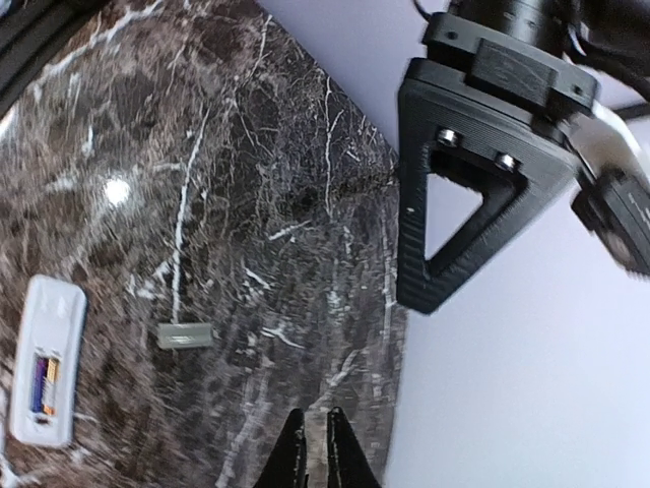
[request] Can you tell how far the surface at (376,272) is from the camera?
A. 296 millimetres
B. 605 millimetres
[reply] B. 605 millimetres
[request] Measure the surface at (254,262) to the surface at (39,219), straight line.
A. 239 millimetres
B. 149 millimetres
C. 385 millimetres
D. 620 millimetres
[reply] A. 239 millimetres
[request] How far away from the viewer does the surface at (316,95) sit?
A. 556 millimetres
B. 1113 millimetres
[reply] A. 556 millimetres
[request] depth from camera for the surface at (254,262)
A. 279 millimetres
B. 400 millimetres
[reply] B. 400 millimetres
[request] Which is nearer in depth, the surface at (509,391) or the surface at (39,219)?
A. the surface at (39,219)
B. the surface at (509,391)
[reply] A. the surface at (39,219)
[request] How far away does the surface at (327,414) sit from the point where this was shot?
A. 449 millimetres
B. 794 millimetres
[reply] A. 449 millimetres
